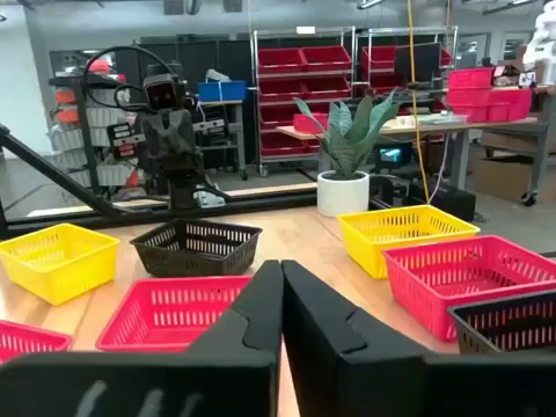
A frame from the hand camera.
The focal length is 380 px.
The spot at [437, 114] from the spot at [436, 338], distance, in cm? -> 280.3
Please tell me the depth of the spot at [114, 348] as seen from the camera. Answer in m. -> 0.304
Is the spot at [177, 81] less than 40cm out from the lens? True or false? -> False.
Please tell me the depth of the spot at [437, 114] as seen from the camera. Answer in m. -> 2.866
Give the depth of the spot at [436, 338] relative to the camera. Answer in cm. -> 37.8
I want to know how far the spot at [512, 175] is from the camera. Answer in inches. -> 132.5
